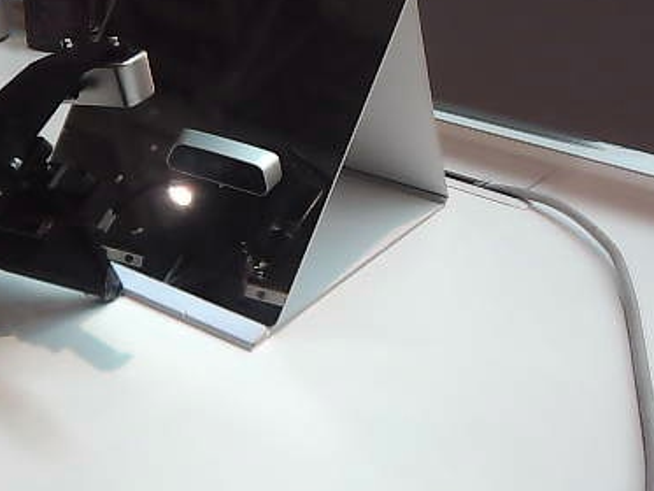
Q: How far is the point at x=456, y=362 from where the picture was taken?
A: The depth is 42.7 cm.
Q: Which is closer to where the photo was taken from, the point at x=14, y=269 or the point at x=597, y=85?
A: Going with the point at x=14, y=269.
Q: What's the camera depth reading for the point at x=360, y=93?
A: I'd estimate 43.9 cm.
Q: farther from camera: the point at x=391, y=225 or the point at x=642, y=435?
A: The point at x=391, y=225 lies farther out.
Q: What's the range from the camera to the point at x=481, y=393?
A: Looks like 40.5 cm.
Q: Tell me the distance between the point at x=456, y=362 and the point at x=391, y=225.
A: About 16.4 cm apart.
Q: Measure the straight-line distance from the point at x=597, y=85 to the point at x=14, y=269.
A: Around 52.9 cm.
